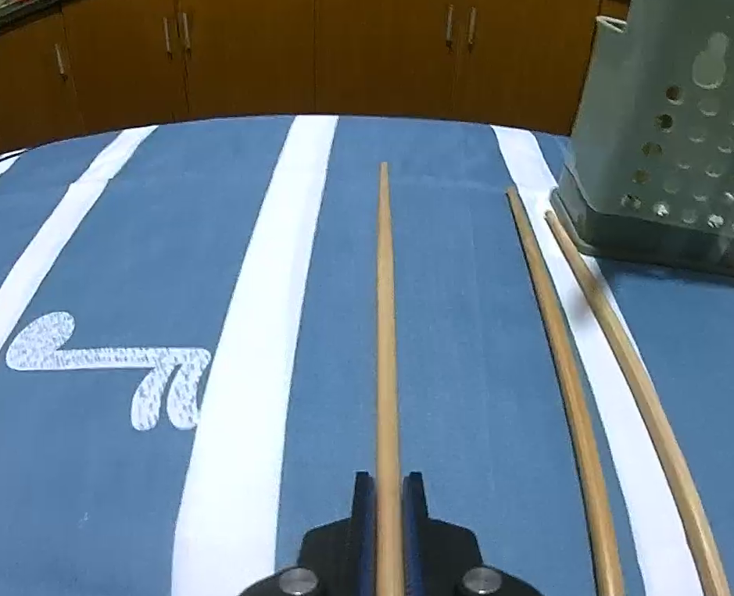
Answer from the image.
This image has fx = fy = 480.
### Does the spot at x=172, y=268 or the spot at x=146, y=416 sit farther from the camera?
The spot at x=172, y=268.

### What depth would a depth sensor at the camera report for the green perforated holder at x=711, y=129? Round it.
6 inches.

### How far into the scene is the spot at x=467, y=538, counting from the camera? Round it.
3 inches.

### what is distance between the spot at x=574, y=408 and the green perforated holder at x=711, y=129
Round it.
5 inches.

